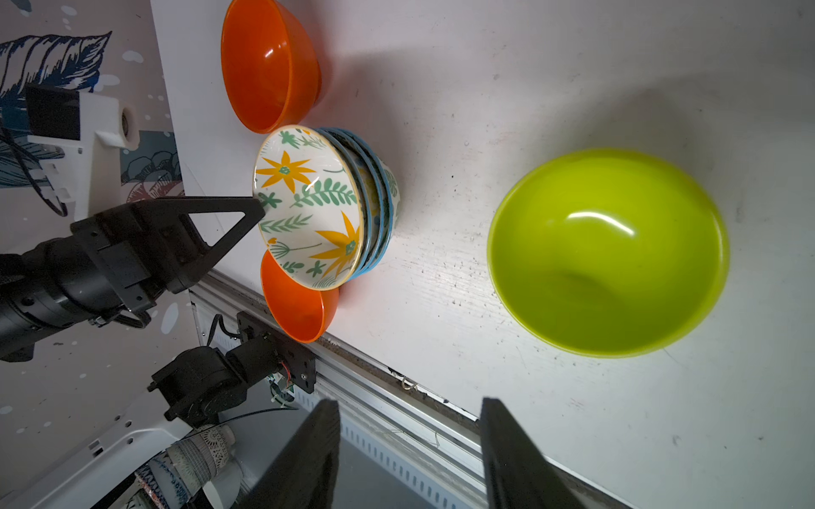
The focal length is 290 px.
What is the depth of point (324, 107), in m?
0.30
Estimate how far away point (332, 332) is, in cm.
38.8
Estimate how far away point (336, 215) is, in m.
0.27
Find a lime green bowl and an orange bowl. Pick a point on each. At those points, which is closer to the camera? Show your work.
Lime green bowl: pixel (609, 251), depth ≈ 19.0 cm
Orange bowl: pixel (270, 68), depth ≈ 30.1 cm
Depths: 19.0 < 30.1
Closer: lime green bowl
